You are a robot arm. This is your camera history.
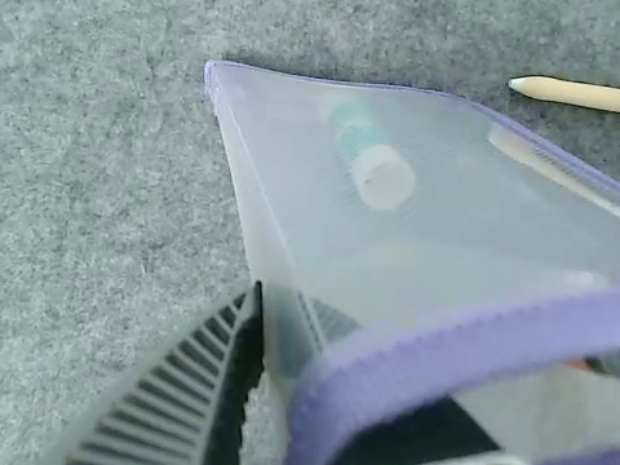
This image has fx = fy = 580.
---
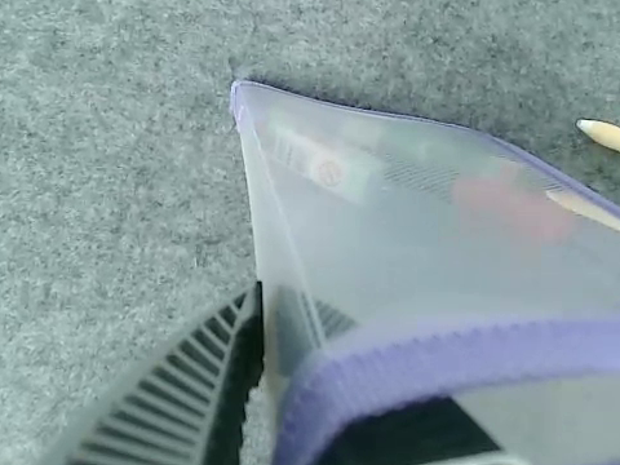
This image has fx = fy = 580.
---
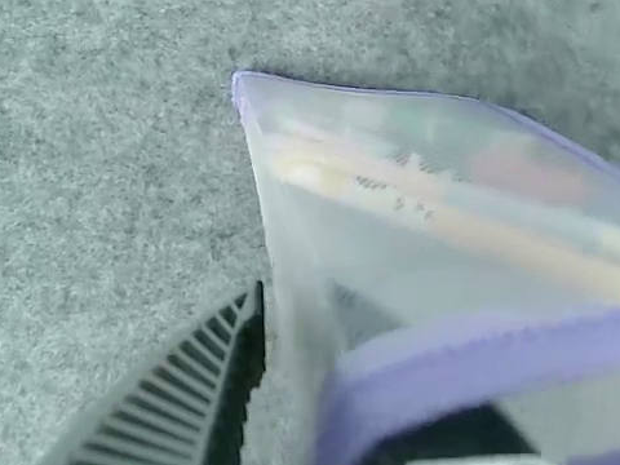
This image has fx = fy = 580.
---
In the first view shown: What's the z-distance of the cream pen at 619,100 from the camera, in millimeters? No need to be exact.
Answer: 289 mm
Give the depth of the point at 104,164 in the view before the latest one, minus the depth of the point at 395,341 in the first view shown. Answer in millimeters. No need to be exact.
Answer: 170 mm
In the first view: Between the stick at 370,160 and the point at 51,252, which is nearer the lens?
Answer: The stick at 370,160
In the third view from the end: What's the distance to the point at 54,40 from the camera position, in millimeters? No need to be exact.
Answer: 265 mm
